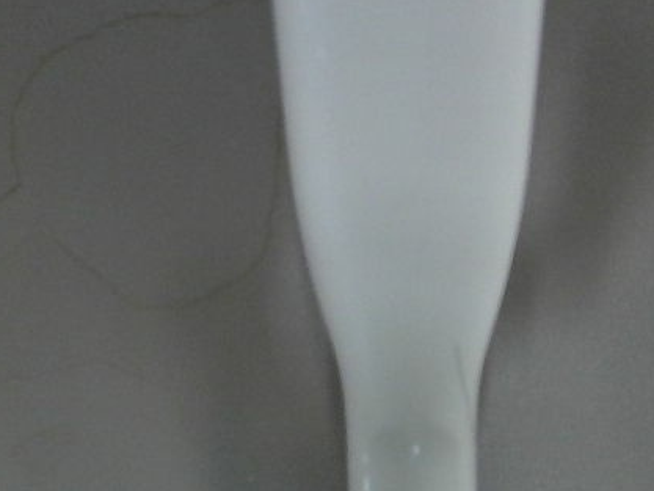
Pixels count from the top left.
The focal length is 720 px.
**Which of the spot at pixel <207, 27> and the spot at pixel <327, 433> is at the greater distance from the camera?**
the spot at pixel <327, 433>

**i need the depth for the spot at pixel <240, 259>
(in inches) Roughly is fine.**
7 inches

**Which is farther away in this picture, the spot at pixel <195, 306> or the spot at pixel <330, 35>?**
the spot at pixel <195, 306>

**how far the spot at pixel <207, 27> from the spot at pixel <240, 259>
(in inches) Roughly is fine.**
2 inches

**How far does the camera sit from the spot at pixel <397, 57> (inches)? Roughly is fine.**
6 inches

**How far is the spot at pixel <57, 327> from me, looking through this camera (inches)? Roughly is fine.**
7 inches

